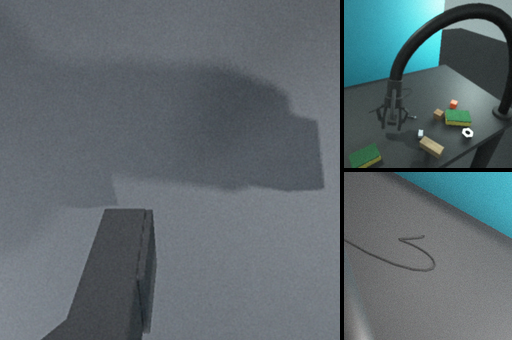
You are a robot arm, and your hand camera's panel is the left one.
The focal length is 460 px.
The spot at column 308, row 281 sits 14.4 cm from the camera.
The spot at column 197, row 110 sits 12.5 cm from the camera.
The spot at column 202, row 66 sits 12.1 cm from the camera.
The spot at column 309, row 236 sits 13.9 cm from the camera.
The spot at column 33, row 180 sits 13.0 cm from the camera.
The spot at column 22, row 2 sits 11.5 cm from the camera.
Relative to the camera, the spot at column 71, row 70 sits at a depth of 12.0 cm.
